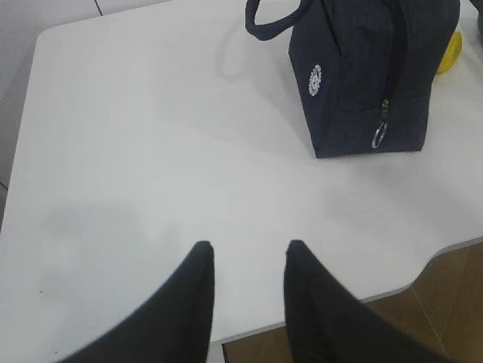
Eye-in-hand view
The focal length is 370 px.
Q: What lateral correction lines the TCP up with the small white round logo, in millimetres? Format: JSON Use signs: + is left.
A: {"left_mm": -80}
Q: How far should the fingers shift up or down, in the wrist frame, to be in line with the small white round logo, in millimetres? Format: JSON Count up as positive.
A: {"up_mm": 22}
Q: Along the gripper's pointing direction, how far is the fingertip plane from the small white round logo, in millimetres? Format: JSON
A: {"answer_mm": 337}
